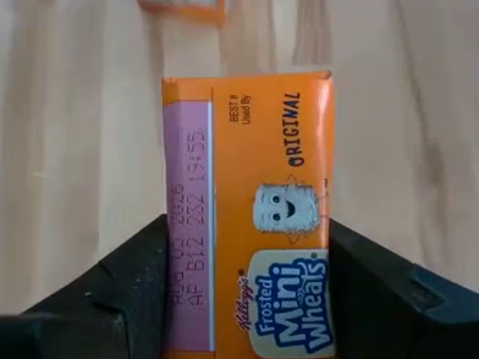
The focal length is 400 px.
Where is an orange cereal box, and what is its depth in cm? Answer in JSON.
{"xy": [249, 122], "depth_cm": 9.0}
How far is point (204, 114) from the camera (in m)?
0.091
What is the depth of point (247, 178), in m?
0.088
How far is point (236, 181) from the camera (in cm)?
8.9
